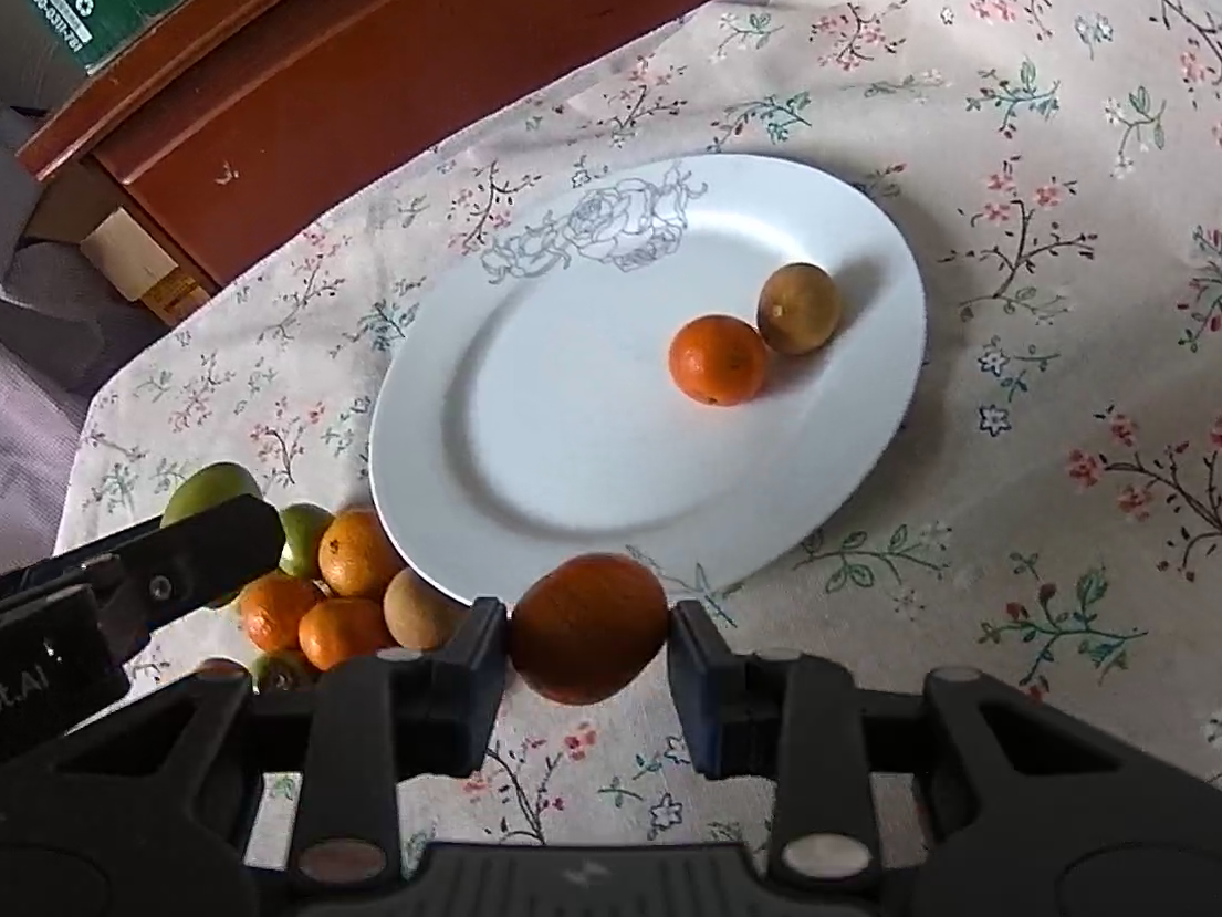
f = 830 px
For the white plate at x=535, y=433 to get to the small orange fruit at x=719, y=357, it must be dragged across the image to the right.
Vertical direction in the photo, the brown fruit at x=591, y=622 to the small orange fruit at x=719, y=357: up.
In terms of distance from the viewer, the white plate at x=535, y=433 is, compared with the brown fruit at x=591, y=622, farther.
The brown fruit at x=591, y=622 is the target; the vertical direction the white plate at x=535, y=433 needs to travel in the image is down.
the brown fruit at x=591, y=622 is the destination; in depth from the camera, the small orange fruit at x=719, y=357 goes closer
